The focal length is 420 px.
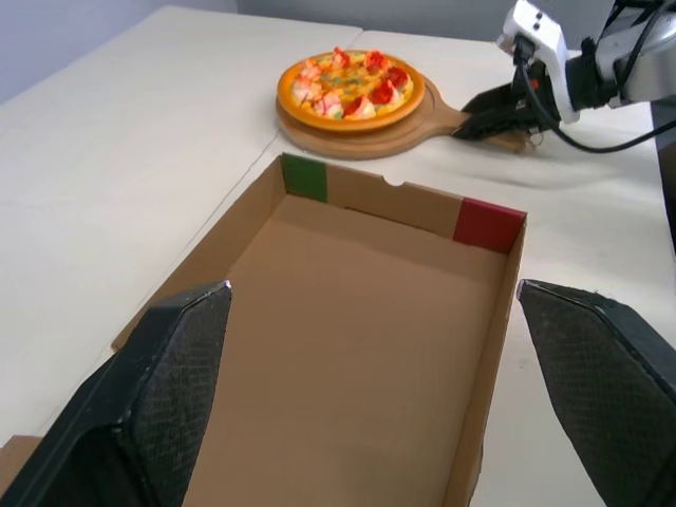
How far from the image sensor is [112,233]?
381mm

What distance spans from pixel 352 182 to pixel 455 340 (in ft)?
0.509

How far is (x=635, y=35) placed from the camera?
1.093ft

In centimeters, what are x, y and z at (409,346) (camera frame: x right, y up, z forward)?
(4.6, -6.2, 28.4)

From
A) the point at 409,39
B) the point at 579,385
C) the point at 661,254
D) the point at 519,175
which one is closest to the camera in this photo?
the point at 579,385

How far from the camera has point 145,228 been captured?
383mm

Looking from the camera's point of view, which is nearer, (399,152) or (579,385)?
(579,385)

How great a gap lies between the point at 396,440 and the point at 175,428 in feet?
0.673

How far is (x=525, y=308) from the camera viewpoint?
0.100 meters

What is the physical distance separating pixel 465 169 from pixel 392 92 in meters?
0.112

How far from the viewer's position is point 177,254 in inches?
14.07

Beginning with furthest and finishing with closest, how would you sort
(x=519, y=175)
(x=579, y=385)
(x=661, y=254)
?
(x=519, y=175)
(x=661, y=254)
(x=579, y=385)

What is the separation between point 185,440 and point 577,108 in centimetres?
42.1

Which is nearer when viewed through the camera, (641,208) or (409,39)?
(641,208)

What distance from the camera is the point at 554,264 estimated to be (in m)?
0.333

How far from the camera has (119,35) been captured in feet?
2.307

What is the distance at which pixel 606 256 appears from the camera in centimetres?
33.9

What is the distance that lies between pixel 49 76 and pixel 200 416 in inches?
28.97

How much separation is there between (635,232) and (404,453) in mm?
277

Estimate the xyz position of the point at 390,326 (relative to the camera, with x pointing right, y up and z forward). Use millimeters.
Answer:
(34, -50, 295)

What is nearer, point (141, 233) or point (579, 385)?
point (579, 385)

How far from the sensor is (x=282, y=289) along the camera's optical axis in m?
0.320

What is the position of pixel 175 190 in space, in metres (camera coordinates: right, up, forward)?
(-0.165, 0.064, 0.417)
